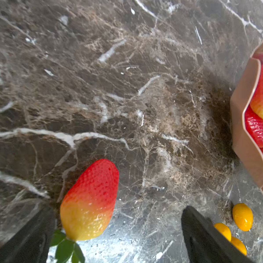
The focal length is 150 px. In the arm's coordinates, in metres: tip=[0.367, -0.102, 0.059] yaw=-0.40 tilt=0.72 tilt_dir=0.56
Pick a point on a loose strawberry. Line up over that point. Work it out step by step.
Loose strawberry: pixel (91, 200)
Spot straight below the gripper: (104, 205)
Error right in the picture ≈ -0.010 m
Error up in the picture ≈ 0.006 m
Picture right, in the arm's axes = (cos(yaw), sin(yaw)) = (cos(-0.40), sin(-0.40)) = (0.921, -0.389)
Picture up, in the arm's axes = (-sin(yaw), cos(yaw)) = (0.389, 0.921)
Move = error right · picture right + error up · picture up = -0.010 · (0.921, -0.389) + 0.006 · (0.389, 0.921) = (-0.007, 0.009) m
Goal = tip + move = (0.367, -0.102) + (-0.007, 0.009) = (0.360, -0.093) m
Length of the move = √((-0.007)² + 0.009²) = 0.011 m
Lined up already (within 0.02 m)? 0.011 < 0.02, so yes
